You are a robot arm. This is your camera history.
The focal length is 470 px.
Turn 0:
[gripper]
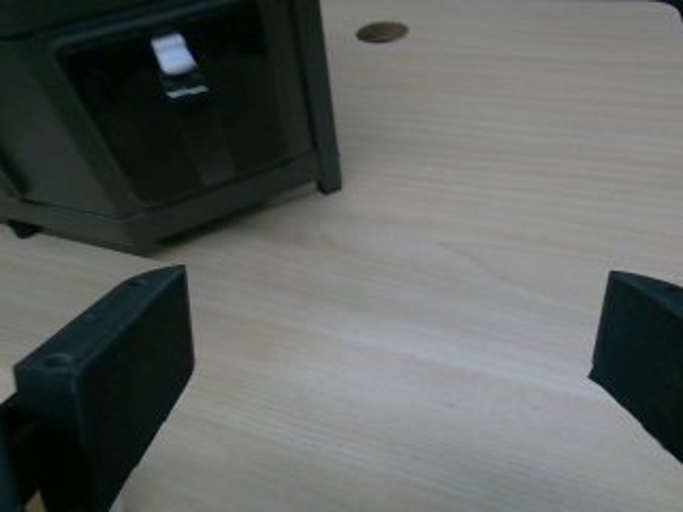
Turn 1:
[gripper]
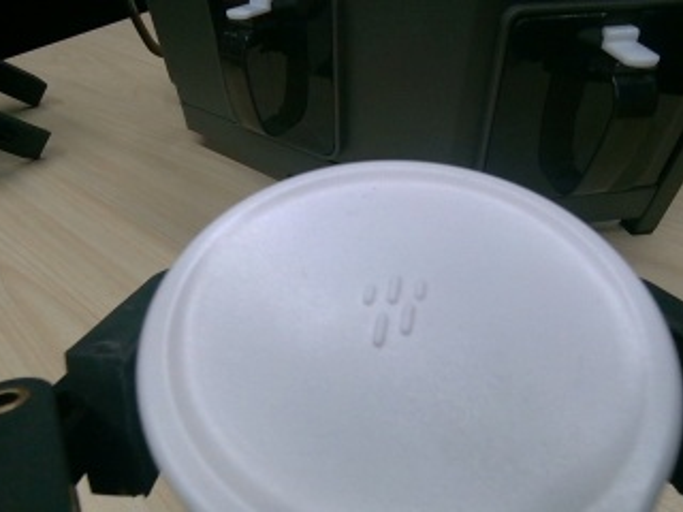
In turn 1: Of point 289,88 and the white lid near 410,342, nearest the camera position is the white lid near 410,342.
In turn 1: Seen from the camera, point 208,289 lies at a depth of 7.3 centimetres.
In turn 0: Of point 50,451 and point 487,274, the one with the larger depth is point 487,274.
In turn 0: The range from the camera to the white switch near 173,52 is 19.4 centimetres.
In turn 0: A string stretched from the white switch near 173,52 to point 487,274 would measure 17.8 centimetres.
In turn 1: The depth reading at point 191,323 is 7.0 centimetres.
